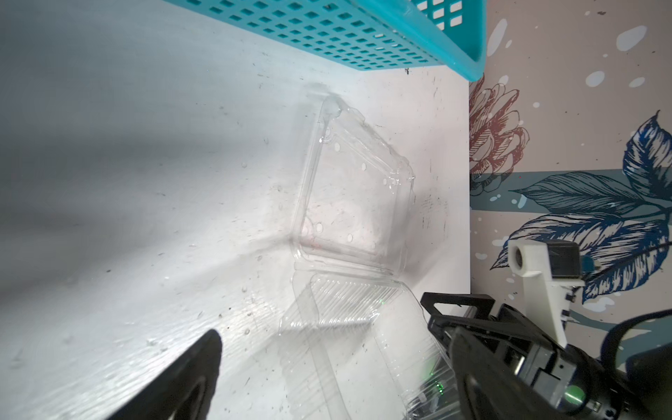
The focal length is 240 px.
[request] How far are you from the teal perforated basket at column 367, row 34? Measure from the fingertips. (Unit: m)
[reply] 0.155
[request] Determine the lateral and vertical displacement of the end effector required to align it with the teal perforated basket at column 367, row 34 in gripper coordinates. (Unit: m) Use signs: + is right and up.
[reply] +0.020, +0.110
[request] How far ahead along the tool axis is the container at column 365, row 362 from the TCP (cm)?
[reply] 10.4
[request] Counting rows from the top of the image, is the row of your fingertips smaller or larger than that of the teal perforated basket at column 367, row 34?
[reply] larger
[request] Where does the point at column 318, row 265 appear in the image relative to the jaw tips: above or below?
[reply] above
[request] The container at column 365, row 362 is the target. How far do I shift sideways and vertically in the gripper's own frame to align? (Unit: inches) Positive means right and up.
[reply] +1.4, -7.3
